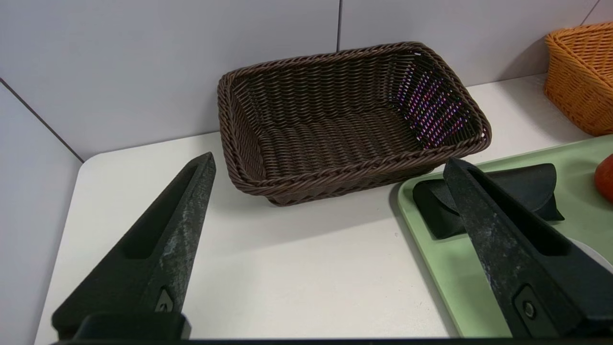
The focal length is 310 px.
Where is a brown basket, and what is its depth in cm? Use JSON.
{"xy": [343, 121], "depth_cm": 47.9}
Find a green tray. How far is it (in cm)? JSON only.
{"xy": [450, 255], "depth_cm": 35.7}
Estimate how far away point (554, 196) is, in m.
0.400
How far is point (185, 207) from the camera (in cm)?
9.0
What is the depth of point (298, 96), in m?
0.445
